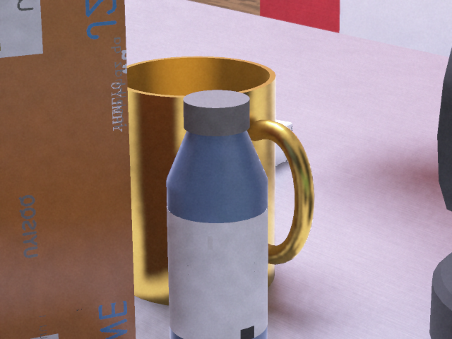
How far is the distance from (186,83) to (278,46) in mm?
522

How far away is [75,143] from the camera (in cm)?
56.6

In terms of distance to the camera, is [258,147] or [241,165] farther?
[258,147]

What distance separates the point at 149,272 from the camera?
2.175 feet

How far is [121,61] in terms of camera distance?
1.850ft

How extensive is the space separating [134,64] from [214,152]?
141 mm

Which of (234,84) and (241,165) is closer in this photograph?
(241,165)

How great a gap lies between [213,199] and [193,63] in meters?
0.158

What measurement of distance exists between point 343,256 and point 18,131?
24.2 centimetres

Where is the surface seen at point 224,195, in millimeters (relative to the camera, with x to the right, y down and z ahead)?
(-1, 11, 564)

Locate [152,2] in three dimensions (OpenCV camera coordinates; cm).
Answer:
(-8.3, -18.7, 142.8)

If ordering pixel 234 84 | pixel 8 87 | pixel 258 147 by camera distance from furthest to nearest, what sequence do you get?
pixel 234 84, pixel 258 147, pixel 8 87

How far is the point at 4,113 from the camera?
1.802 ft

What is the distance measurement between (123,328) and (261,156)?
117mm

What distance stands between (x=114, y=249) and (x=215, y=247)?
0.051 m

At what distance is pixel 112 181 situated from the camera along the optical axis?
1.901 feet

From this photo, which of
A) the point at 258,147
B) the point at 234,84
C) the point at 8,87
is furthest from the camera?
the point at 234,84

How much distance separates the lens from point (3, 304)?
57.5cm

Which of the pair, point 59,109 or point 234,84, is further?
point 234,84

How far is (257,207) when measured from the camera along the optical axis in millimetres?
575

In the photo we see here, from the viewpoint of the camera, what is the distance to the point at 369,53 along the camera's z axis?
1.191 meters

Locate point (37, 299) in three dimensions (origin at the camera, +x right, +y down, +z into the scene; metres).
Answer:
(-0.086, 0.060, 0.582)

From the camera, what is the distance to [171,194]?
0.577m
